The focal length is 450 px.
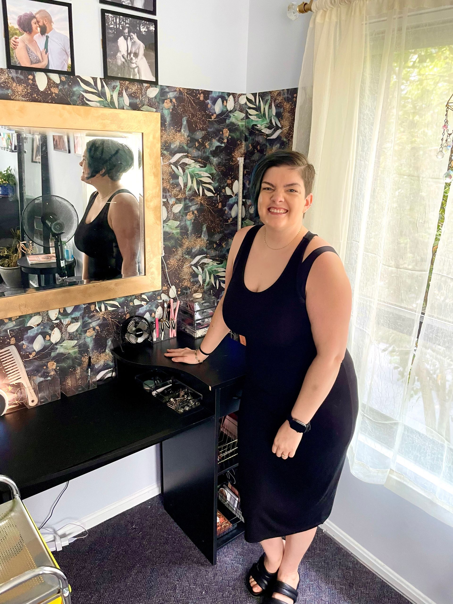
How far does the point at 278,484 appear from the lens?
1.63 meters

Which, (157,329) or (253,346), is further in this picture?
(157,329)

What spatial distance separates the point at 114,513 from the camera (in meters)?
2.21

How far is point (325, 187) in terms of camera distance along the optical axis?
5.74 feet

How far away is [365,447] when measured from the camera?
1817 mm

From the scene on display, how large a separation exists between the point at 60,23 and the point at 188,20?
0.57m

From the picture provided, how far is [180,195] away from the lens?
6.69 feet

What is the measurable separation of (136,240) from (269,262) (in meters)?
0.66

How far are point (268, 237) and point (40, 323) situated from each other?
933 mm

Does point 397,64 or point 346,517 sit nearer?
point 397,64

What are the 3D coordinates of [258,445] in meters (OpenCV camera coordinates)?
(0.12, 0.51, 1.63)

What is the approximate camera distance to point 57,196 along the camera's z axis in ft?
5.40

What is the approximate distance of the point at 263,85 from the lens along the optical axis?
2078 millimetres

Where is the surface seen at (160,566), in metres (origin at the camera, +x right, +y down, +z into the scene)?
(-0.28, 1.14, 1.95)

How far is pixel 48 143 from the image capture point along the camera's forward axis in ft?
5.19

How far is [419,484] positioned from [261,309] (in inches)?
36.0

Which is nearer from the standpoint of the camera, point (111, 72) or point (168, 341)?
point (111, 72)

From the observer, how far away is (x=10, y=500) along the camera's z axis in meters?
1.31

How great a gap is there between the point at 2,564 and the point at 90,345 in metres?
0.90

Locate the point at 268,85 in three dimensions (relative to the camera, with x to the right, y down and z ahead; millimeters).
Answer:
(189, -982, 2059)

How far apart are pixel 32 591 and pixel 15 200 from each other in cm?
117
